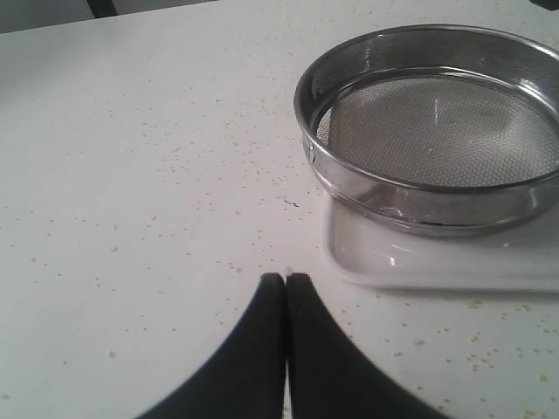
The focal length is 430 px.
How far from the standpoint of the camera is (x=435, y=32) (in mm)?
369

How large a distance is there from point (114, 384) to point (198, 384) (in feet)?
0.69

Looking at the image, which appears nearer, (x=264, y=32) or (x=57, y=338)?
(x=57, y=338)

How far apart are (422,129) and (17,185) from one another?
1.182ft

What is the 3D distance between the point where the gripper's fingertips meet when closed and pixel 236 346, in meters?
0.04

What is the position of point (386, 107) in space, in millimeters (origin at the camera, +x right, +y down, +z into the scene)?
(92, -70, 367)

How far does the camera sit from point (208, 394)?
0.07 meters

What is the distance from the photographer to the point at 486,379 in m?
0.22

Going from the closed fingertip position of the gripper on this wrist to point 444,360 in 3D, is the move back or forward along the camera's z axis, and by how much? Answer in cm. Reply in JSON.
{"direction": "forward", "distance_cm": 11.0}

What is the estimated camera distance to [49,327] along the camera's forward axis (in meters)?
0.28

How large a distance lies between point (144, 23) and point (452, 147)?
0.50 m

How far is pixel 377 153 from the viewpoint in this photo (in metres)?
0.33

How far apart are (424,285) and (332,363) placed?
198mm

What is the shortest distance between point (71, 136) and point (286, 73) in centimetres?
23.4

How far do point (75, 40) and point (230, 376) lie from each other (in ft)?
2.21

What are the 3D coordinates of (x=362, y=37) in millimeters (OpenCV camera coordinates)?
(72, -130, 368)

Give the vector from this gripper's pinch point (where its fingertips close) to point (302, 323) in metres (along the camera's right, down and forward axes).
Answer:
(0.003, -0.005, -0.031)

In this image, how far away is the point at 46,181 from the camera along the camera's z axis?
39.7 cm

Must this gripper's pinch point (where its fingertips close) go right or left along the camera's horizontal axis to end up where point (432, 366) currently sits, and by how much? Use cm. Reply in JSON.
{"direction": "right", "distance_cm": 7.9}

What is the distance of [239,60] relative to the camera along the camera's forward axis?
0.51 metres

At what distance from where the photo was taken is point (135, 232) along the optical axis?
0.33 meters

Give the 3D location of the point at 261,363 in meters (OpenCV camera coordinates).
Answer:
(-0.003, 0.030, 0.074)

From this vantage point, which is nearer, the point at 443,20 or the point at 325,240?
the point at 325,240

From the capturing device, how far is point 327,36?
516 mm

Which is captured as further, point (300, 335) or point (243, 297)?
point (243, 297)

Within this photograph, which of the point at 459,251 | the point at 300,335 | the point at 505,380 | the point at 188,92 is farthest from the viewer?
the point at 188,92

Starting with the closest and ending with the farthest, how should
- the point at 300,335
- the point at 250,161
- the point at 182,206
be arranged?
the point at 300,335, the point at 182,206, the point at 250,161
